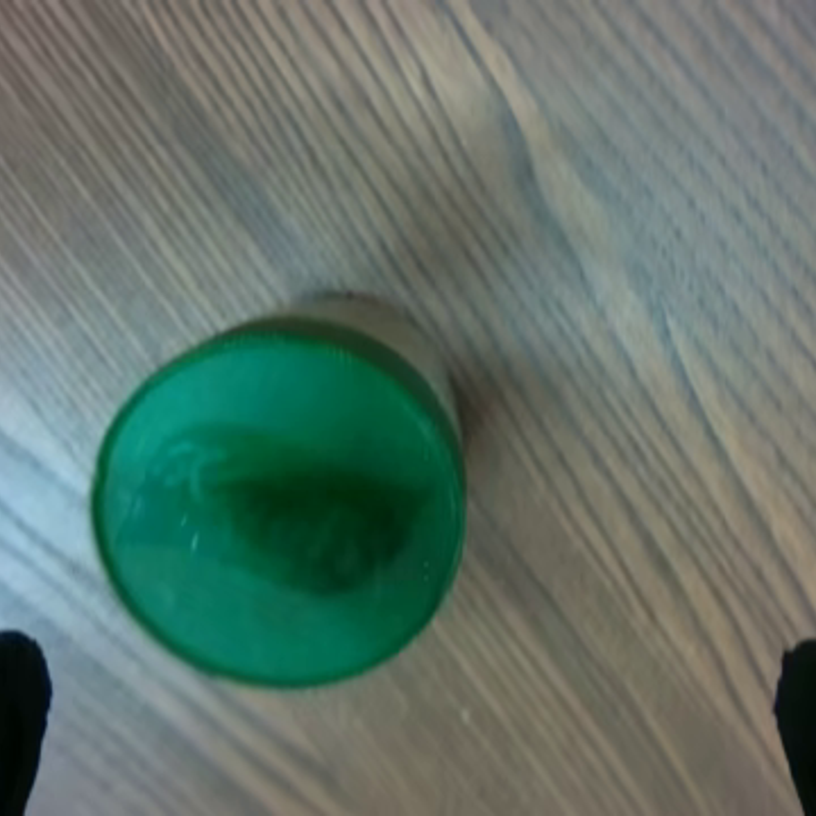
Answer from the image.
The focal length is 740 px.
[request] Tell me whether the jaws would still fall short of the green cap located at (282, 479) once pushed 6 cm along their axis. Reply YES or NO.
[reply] NO.
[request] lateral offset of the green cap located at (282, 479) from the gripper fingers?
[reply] Left by 2.5 cm.
